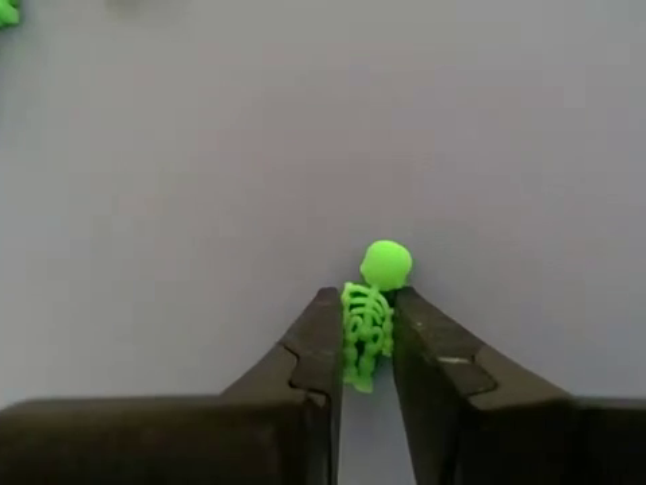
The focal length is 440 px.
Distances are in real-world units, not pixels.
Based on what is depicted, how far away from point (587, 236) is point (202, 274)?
0.10 meters

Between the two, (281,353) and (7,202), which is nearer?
(281,353)

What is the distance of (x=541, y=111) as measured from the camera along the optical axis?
107 mm

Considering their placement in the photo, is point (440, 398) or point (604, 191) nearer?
point (440, 398)

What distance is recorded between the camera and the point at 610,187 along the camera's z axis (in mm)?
103

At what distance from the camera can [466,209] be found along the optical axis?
0.11 m

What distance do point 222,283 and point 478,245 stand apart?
2.52 inches

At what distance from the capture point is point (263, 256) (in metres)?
0.11

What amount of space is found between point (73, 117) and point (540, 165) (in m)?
0.12

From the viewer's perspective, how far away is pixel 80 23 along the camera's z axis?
0.12 meters

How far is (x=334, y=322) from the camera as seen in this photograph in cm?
8.4

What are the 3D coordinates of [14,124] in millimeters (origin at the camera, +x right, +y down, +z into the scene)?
(-88, -33, 123)

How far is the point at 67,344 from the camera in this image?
11.5 cm

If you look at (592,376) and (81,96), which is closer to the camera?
(592,376)

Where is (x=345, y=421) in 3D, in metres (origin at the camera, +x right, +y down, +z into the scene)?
(0.005, 0.043, 0.105)

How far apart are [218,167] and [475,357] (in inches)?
3.09

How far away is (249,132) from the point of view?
0.12 m

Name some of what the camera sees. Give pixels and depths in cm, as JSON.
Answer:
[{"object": "green skeleton", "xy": [366, 317], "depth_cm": 9.7}, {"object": "grey counter", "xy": [504, 148], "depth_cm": 10.7}]
